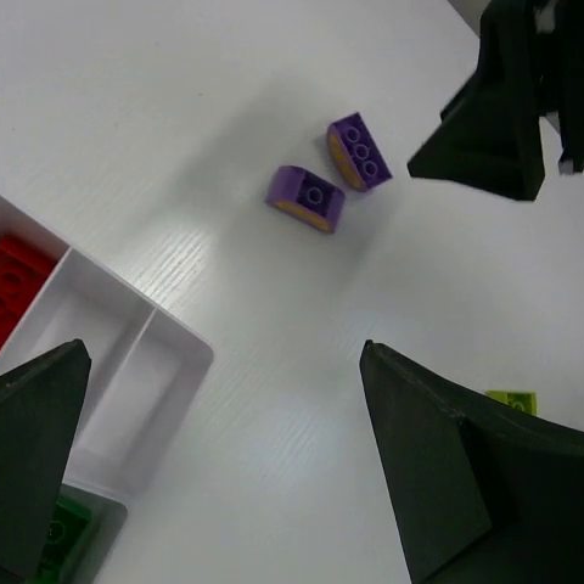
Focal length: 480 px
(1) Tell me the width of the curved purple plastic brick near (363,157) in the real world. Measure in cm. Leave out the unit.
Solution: 3.7
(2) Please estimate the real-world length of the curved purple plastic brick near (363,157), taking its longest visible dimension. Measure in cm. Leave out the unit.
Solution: 6.3
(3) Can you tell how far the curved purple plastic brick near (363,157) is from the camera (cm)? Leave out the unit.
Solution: 39.7
